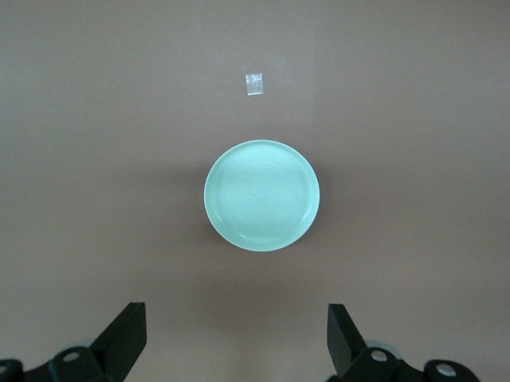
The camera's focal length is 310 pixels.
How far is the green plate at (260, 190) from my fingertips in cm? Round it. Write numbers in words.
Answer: thirty-five centimetres
